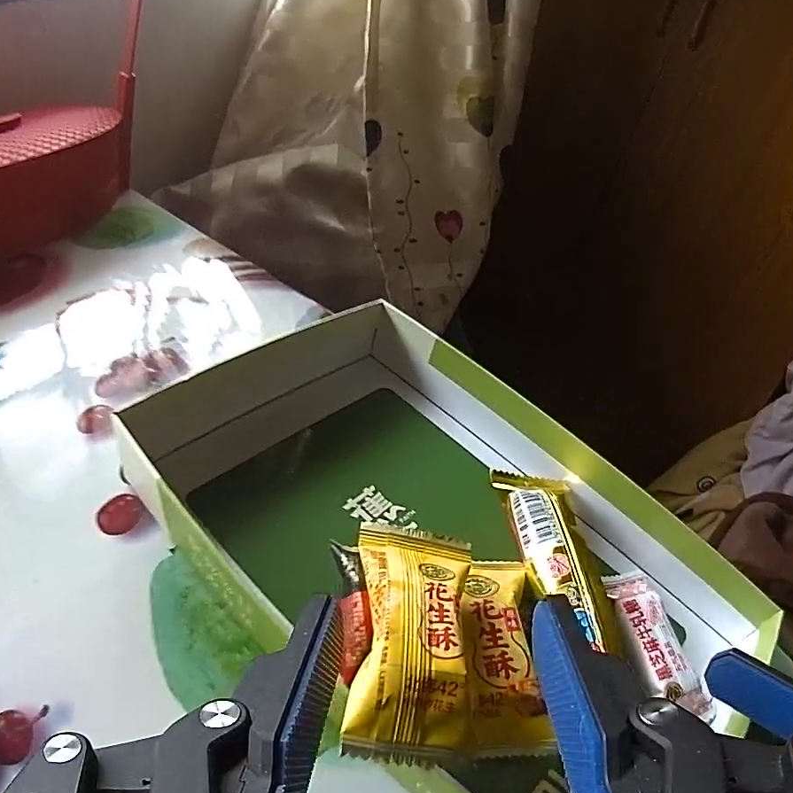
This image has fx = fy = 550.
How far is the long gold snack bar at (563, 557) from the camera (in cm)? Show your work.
Physical size ≈ 2.4 cm
Edges: (529, 572), (587, 548)
Size in the image = √((587 − 529)² + (572 − 548)²) = 63 px
Depth = focal length × physical size ÷ size in the image = 550 × 2.4 ÷ 63 = 21.0 cm
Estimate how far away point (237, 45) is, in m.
0.518
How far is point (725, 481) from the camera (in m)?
0.800
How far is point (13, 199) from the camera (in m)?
0.259
